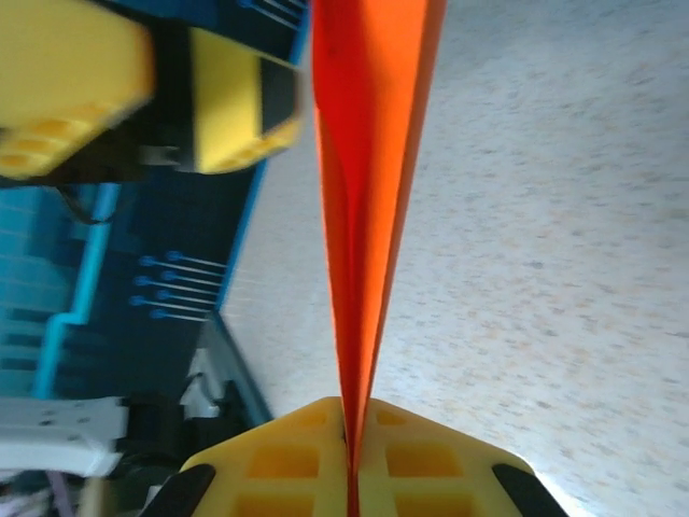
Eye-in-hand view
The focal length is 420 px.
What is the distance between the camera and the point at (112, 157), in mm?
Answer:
166 millimeters
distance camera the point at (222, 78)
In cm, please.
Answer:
16.0 centimeters
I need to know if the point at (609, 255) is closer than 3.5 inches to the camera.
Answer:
no
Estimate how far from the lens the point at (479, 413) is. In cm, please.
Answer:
24.6 centimeters
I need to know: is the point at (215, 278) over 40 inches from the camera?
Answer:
no
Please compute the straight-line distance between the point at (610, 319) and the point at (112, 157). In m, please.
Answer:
0.230 meters
